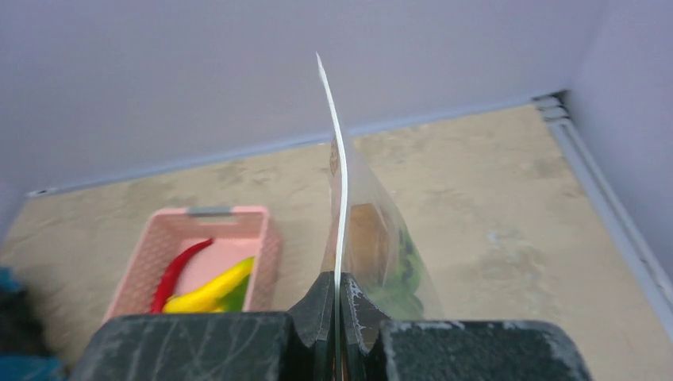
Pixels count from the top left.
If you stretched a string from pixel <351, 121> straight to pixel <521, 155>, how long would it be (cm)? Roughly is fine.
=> It comes to 31 centimeters.
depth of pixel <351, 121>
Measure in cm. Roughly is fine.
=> Pixel <351, 121> sits about 68 centimeters away.
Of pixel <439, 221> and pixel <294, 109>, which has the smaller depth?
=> Going with pixel <439, 221>.
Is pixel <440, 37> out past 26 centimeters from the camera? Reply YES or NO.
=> YES
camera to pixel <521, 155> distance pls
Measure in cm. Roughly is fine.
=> Estimated at 58 centimeters.
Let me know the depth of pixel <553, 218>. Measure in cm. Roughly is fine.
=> 51 centimeters.
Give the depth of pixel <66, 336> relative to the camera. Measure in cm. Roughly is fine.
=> Close to 56 centimeters.
